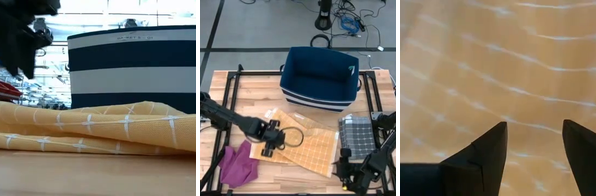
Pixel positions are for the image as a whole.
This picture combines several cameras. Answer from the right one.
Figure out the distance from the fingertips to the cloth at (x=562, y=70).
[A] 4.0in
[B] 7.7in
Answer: A
